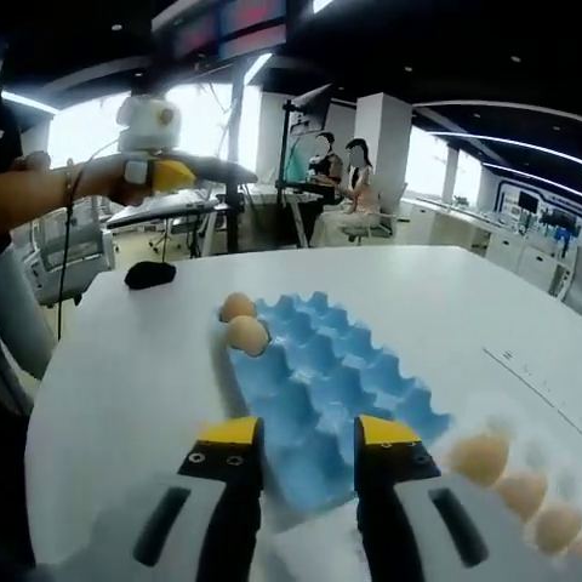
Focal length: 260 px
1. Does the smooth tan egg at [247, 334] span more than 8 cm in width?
no
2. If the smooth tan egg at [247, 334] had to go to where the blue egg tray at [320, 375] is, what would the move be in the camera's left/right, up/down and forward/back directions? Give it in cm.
6.4 cm right, then 3.4 cm down, then 1.0 cm back
